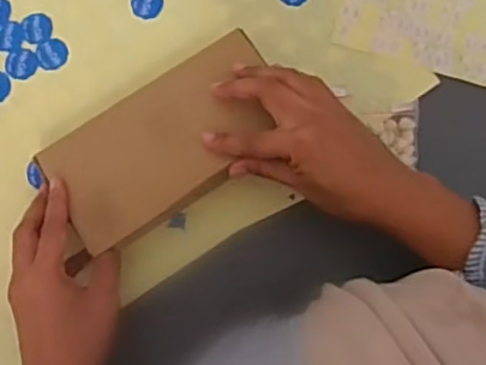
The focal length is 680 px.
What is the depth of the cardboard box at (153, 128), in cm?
53.8
